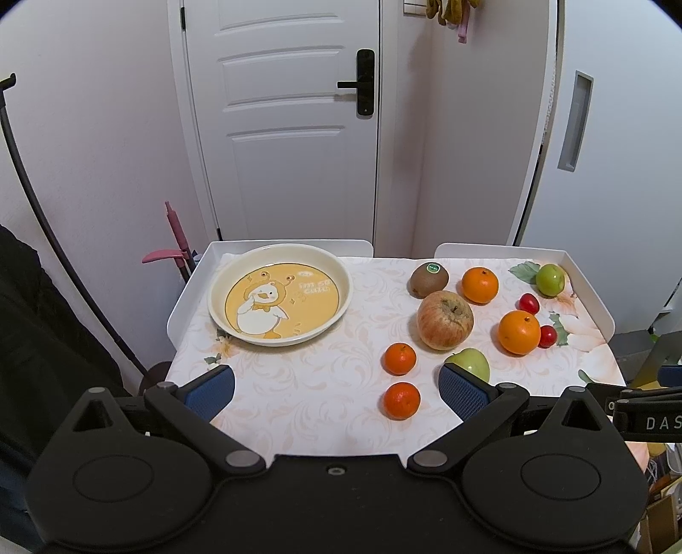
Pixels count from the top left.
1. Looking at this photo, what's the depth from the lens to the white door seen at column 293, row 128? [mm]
That's 1127 mm.
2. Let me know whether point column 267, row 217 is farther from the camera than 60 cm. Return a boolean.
true
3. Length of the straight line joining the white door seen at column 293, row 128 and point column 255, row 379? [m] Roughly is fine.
approx 1.09 m
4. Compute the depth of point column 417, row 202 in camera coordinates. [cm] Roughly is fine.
It's about 135 cm away.
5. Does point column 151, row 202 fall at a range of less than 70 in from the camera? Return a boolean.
true
